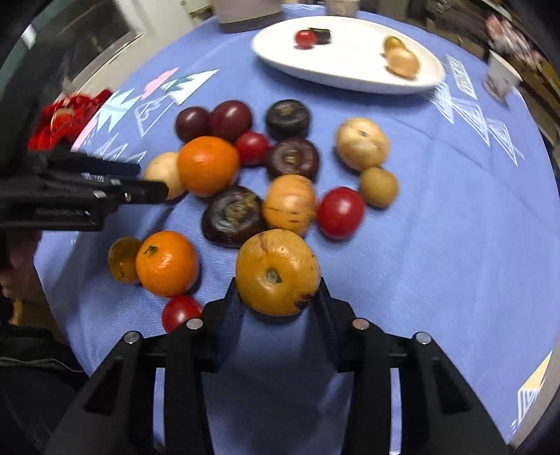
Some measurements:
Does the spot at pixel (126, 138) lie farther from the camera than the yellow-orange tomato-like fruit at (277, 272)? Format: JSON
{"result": true}
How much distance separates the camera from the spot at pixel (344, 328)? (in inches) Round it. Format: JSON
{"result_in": 3}
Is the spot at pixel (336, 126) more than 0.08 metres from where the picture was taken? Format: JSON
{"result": true}
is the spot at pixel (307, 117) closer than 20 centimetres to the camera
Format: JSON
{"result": true}
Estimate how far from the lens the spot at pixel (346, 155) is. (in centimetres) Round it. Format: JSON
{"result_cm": 14}
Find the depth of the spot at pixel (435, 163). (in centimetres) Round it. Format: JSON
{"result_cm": 15}
